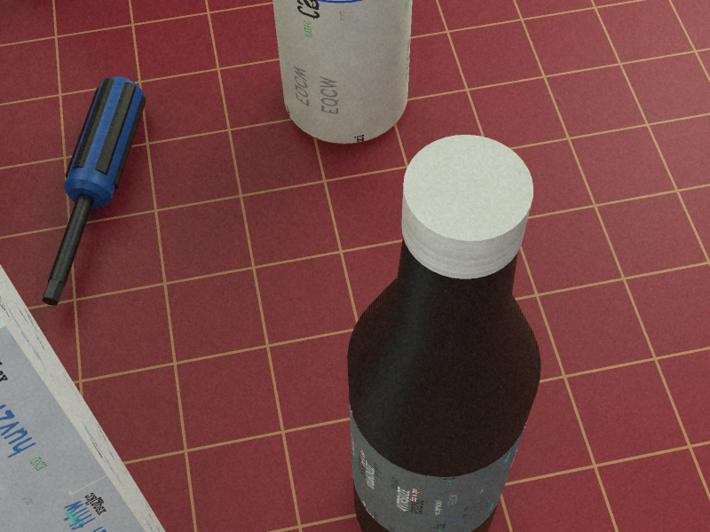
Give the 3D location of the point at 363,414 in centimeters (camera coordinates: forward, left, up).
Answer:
(31.0, -0.3, -4.5)

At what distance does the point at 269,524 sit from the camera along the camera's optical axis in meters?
0.428

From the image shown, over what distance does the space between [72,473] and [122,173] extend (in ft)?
1.066

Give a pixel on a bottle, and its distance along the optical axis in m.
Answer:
(445, 348), 0.272 m

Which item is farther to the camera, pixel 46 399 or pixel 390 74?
pixel 390 74

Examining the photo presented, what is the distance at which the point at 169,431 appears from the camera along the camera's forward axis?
0.450 metres

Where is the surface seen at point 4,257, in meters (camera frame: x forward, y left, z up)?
(0.497, 0.172, 0.004)

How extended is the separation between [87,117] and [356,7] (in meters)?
0.163

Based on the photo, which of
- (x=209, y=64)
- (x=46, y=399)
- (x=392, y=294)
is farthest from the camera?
(x=209, y=64)

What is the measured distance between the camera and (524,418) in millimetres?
311

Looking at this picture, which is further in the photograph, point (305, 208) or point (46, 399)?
point (305, 208)

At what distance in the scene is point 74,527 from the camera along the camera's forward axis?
8.79 inches

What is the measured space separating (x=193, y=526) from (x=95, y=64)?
0.269 m

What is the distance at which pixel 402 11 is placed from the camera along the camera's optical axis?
46.4 cm

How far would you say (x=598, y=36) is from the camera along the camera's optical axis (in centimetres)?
56.6

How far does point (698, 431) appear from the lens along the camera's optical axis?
1.464 feet

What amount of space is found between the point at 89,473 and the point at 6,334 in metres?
0.060

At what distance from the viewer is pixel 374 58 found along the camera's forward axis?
18.65 inches
